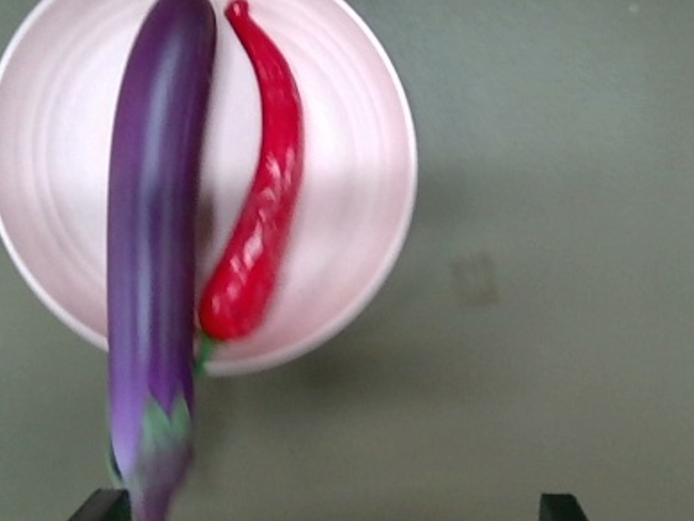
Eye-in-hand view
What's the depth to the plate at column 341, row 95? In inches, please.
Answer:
13.2 inches.
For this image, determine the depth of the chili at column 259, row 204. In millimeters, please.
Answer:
323 millimeters.
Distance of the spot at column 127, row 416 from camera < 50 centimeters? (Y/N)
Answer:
Y.
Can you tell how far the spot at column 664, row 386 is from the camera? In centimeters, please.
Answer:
36.6 centimeters.
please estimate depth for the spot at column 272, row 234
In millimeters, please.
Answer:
326 millimeters.
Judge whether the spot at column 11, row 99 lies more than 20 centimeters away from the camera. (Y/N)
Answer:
Y.
